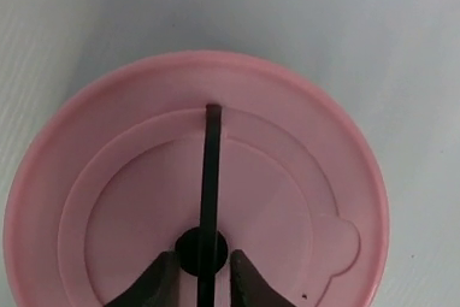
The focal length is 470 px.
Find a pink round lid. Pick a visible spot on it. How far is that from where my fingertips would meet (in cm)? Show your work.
Where the fingertips would meet: pixel (200, 262), depth: about 14.9 cm
Pink round lid: pixel (104, 195), depth: about 14.0 cm
Forward = object depth - fingertip depth = 14.0 - 14.9 = -0.9 cm
Right of the fingertips: about -2.9 cm
Down from the fingertips: about -2.1 cm
Straight-line distance = sqrt(forward^2 + right^2 + down^2) = sqrt((-0.9)^2 + (-2.9)^2 + (-2.1)^2) = 3.7 cm
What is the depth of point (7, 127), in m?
0.198
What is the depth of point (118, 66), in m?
0.197
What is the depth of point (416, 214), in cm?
23.3
